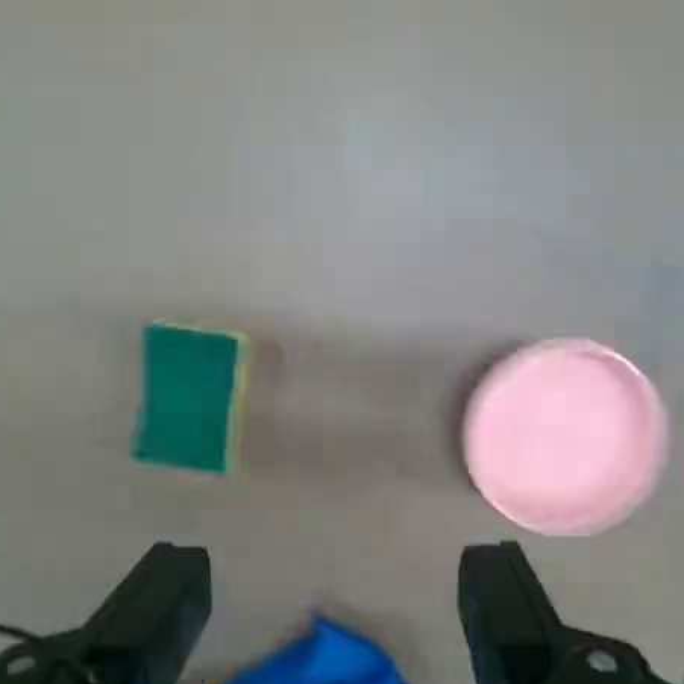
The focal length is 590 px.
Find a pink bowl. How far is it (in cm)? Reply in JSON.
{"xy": [564, 428], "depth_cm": 43.6}
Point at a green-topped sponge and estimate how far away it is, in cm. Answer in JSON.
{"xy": [194, 364], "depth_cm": 41.4}
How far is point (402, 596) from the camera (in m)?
0.478
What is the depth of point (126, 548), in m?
0.462
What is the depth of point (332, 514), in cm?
46.2
